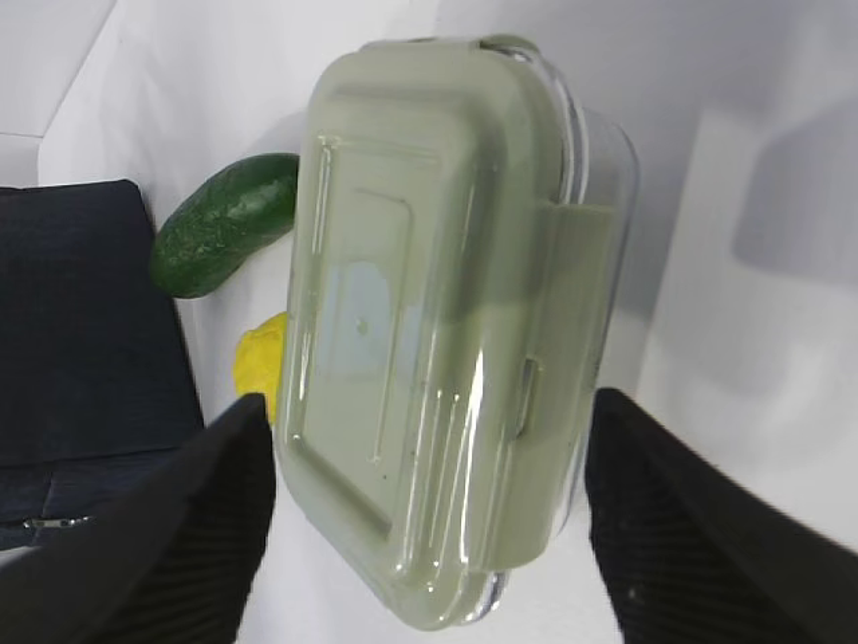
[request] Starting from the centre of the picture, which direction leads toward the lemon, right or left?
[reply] left
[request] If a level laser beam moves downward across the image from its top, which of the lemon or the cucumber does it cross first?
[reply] the cucumber
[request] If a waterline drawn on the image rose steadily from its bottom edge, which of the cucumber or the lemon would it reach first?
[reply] the lemon
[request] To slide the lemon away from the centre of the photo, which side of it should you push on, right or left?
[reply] right
